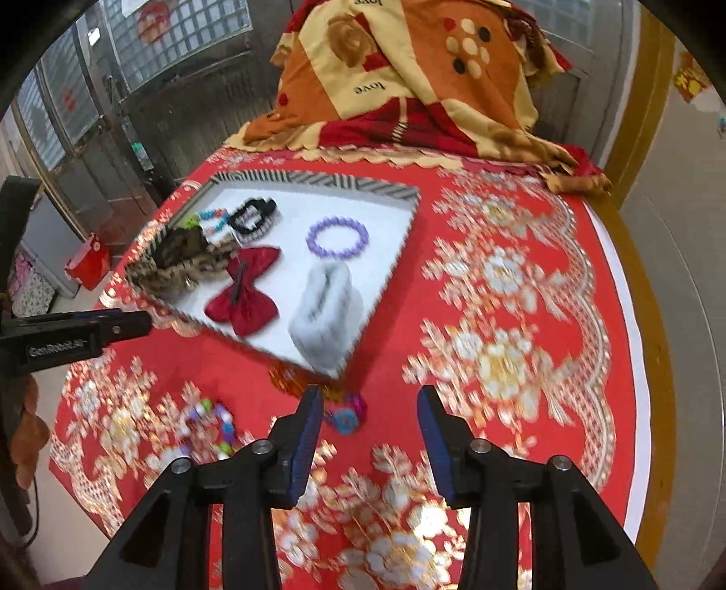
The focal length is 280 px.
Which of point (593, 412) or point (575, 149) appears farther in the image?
point (575, 149)

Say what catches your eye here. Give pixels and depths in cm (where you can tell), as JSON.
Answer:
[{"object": "small bright bracelet", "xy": [345, 410]}, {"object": "patterned blanket", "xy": [408, 82], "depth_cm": 36.5}]

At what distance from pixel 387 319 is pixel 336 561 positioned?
0.700ft

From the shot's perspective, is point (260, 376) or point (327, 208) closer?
point (260, 376)

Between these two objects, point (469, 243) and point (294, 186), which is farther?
point (294, 186)

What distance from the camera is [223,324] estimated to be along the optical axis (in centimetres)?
25.4

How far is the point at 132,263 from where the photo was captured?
22.6 centimetres

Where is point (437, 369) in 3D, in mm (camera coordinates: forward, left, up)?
(226, -60, -40)

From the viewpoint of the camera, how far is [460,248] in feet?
0.952

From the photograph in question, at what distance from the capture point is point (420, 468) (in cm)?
18.8

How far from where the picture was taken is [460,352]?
0.759ft

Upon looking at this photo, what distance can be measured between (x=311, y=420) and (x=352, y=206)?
0.290 meters

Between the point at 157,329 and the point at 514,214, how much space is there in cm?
47.3

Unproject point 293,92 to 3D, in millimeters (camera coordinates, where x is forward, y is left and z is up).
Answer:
(407, 146, 461)

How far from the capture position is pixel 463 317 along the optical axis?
9.78 inches

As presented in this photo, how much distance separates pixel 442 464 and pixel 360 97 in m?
0.577

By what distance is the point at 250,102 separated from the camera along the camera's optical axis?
23.52 inches

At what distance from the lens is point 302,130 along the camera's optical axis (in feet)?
1.378
